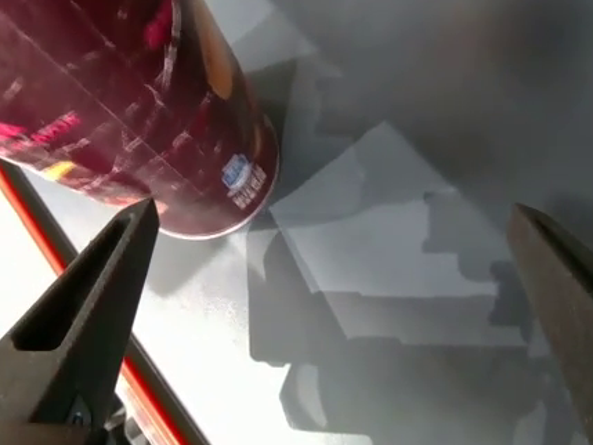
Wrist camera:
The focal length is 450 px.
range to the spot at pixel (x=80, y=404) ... 3.1 in
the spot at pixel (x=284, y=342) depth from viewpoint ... 7.5 in
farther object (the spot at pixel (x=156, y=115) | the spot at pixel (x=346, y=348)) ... the spot at pixel (x=346, y=348)
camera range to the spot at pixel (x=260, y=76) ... 8.4 in
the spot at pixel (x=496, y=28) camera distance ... 8.2 in
